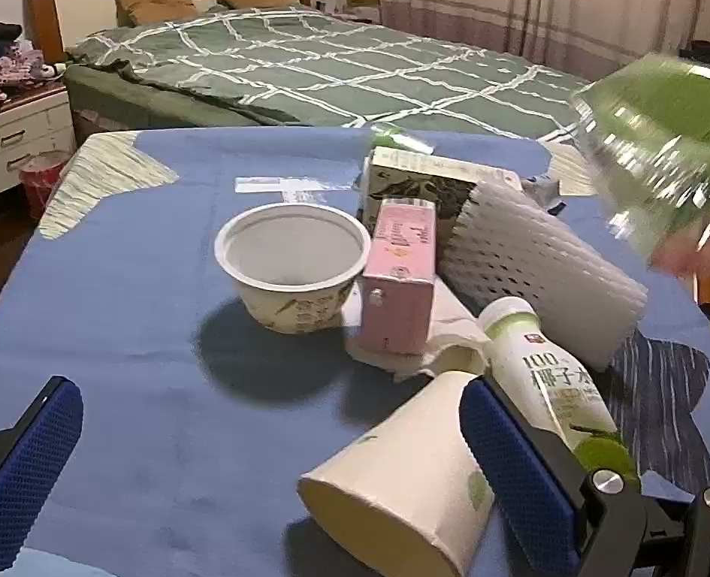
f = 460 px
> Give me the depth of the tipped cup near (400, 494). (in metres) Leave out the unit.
0.159
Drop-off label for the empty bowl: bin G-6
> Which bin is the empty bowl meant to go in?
The empty bowl should go in bin G-6.
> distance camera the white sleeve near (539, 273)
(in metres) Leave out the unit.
0.297
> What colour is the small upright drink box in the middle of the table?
The small upright box is pink.
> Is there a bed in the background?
Yes, there is.
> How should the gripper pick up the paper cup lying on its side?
Grip it gently around its sides so the thin paper doesn't get crushed.
